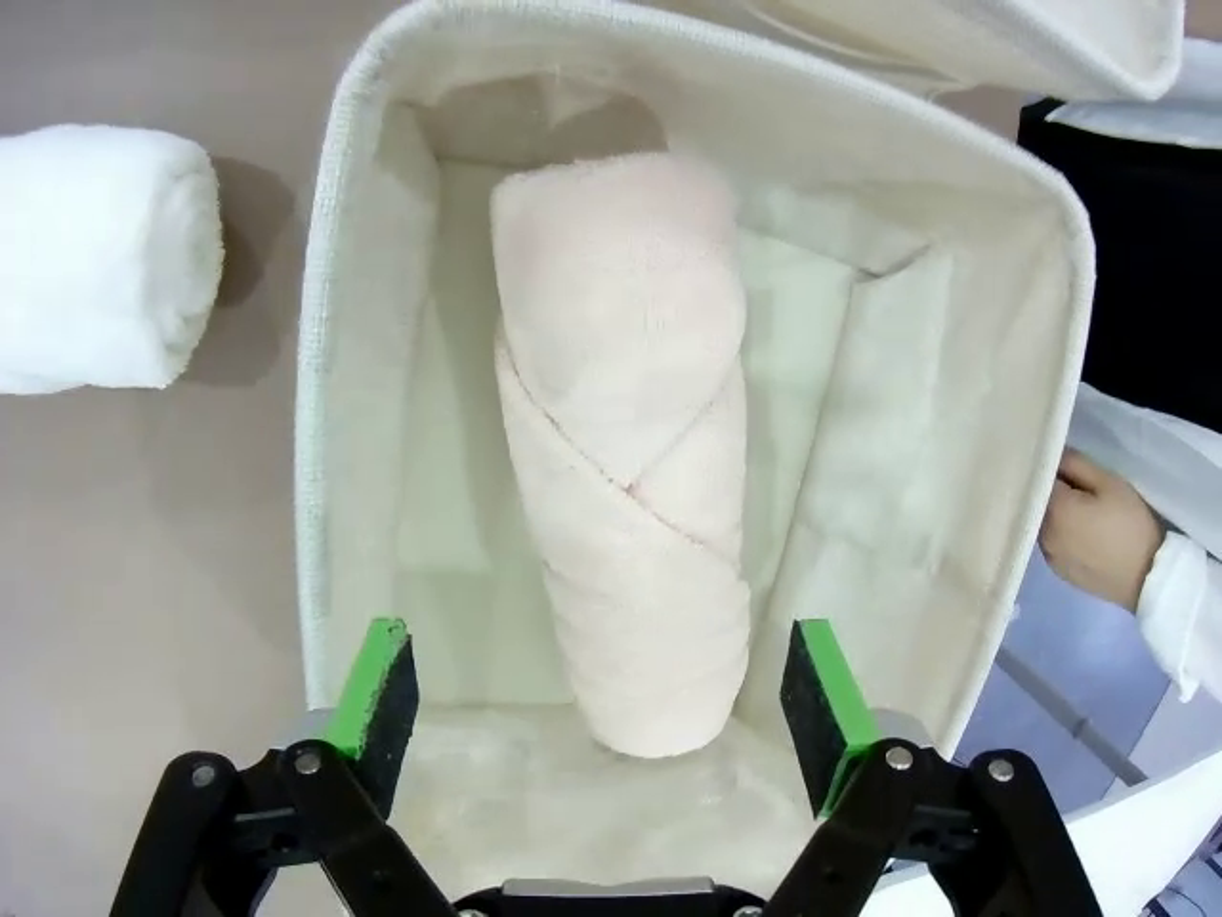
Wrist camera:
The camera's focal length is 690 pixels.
Given the white towel located at 107,209, is the pale pink terry towel roll left or right of it in the image?
Right
Fingers open to 1.4 in. Is the pale pink terry towel roll too wide for them?
Yep
